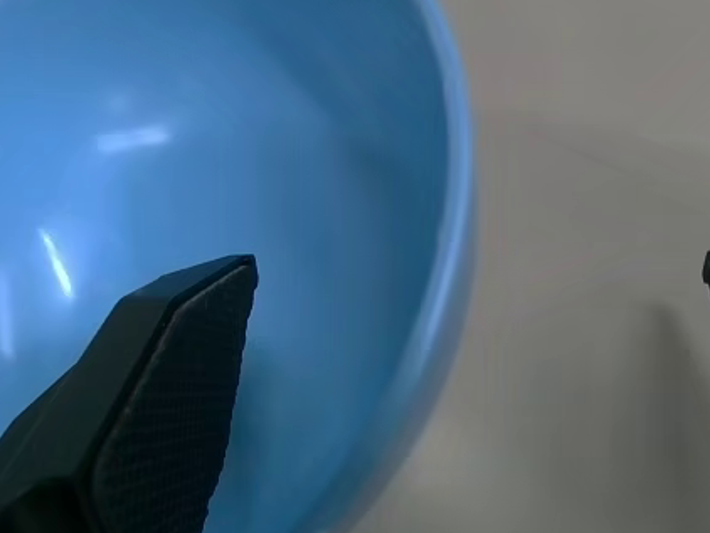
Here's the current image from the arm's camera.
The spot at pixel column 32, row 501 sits 6.1 centimeters from the camera.
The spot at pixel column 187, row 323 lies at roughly 7.9 centimeters from the camera.
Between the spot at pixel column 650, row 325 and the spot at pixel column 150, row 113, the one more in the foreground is the spot at pixel column 650, row 325.
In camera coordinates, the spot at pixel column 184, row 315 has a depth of 7.9 centimeters.
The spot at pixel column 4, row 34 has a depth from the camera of 15.9 centimeters.
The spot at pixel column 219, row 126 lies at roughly 15.9 centimeters from the camera.
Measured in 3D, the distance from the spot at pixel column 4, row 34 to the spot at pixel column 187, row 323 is 11.9 centimeters.
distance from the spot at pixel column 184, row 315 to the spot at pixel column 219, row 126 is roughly 9.0 centimeters
